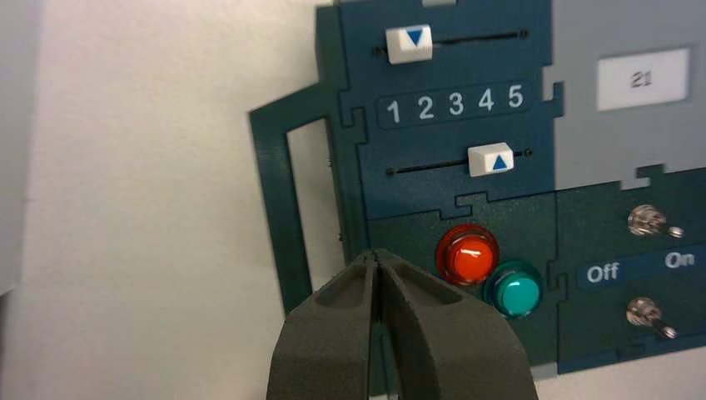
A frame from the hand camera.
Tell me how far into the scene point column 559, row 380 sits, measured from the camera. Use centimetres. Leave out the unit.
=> 32
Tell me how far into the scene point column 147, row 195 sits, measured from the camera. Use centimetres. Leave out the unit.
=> 26
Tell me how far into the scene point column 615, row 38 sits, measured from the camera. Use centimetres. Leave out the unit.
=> 18
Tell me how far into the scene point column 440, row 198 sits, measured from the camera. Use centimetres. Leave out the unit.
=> 19
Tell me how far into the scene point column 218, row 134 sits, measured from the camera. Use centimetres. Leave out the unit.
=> 25
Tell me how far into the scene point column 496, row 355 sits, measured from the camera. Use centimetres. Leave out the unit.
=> 7
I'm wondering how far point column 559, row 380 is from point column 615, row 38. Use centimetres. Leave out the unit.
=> 28
